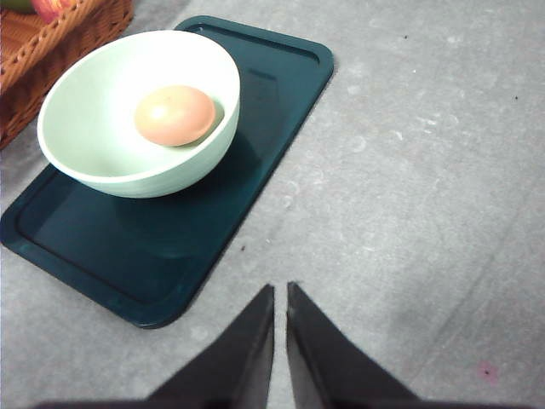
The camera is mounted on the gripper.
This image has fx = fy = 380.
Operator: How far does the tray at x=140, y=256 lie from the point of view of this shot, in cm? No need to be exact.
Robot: 26 cm.
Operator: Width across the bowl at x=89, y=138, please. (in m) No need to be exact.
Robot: 0.13 m.
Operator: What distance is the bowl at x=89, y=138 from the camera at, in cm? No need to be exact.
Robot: 27 cm.
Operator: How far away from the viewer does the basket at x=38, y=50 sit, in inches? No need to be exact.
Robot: 11 in.
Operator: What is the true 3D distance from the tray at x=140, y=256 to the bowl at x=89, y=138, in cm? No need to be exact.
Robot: 9 cm.
